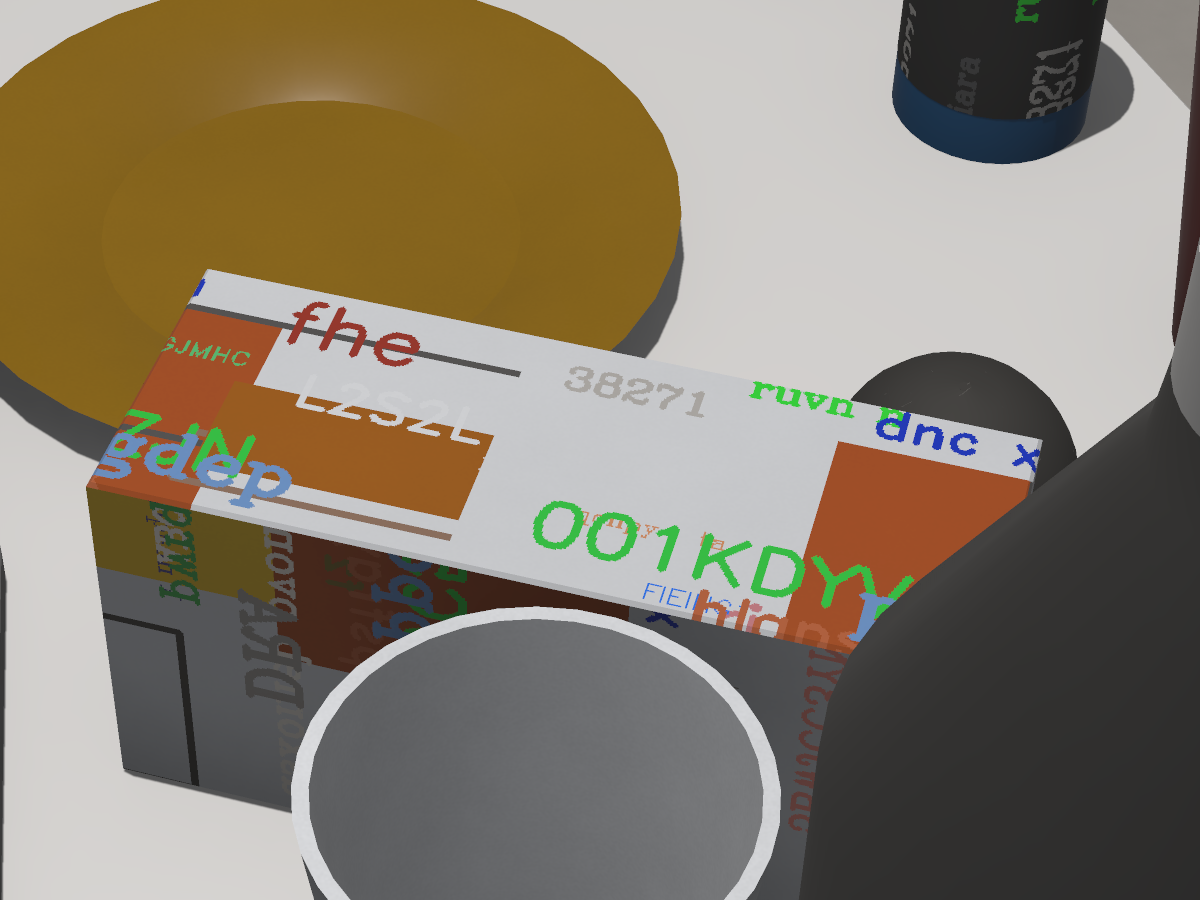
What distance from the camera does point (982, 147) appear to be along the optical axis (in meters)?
0.770

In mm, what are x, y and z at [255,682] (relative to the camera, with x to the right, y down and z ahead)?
(-69, 47, 586)

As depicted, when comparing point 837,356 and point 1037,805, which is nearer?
point 1037,805

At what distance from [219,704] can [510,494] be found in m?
0.082

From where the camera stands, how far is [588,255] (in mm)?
725

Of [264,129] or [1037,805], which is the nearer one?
[1037,805]

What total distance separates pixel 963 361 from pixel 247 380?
0.160m

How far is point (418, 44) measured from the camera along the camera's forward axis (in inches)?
30.87

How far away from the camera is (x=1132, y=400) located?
2.330ft

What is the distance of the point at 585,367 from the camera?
58.6cm

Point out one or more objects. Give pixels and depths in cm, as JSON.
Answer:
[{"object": "plate", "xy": [319, 178], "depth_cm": 75.4}]

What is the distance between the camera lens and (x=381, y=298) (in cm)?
72.2

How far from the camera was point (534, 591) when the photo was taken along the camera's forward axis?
54.5cm

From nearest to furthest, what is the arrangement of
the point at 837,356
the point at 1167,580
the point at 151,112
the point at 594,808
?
the point at 1167,580, the point at 594,808, the point at 837,356, the point at 151,112

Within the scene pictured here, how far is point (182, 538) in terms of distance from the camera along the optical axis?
56.2 centimetres

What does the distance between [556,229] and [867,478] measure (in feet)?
0.631

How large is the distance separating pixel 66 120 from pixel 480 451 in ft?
0.777

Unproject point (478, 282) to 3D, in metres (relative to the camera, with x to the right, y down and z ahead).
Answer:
(-0.030, -0.042, 0.727)
